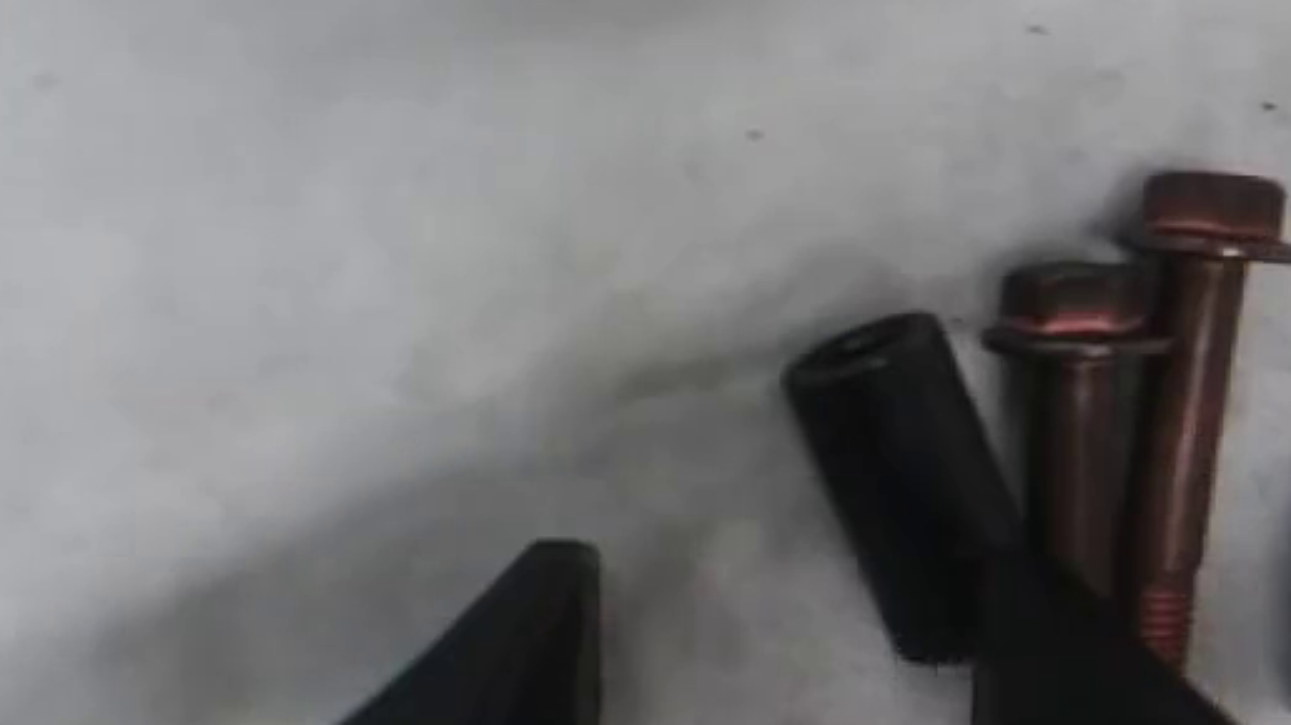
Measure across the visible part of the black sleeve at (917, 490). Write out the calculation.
Physical size ≈ 1.8 cm
Opposite edges: (840, 523), (993, 459)
Size in pixels = √((993 − 840)² + (523 − 459)²) = 166 px
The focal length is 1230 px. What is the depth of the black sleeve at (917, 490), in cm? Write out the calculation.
Distance = focal length × physical size ÷ size in pixels = 1230 × 1.8 ÷ 166 = 13.3 cm
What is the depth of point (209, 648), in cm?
12.0
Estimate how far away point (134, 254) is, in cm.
11.7
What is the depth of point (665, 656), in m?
0.134
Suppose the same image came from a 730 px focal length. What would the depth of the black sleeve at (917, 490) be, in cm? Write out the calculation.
Distance = focal length × physical size ÷ size in pixels = 730 × 1.8 ÷ 166 = 7.9 cm
